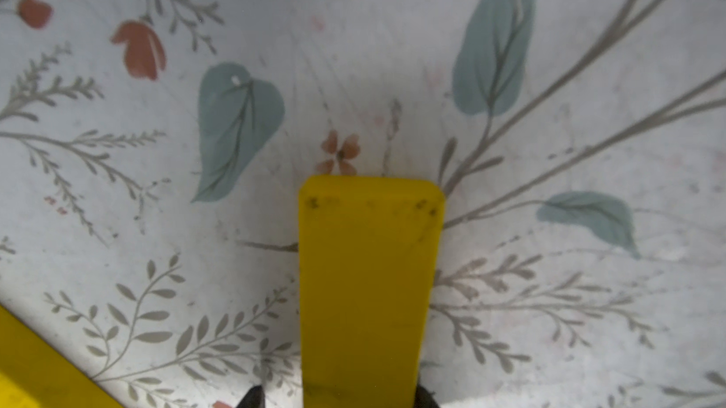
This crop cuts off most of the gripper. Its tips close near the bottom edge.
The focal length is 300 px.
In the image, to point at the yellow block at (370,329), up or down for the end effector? Up
